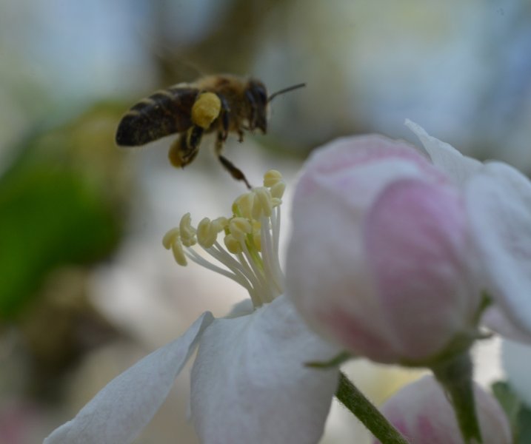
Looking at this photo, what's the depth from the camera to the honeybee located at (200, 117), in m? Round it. About 0.11 meters
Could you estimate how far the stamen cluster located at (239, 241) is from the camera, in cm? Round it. About 10 centimeters
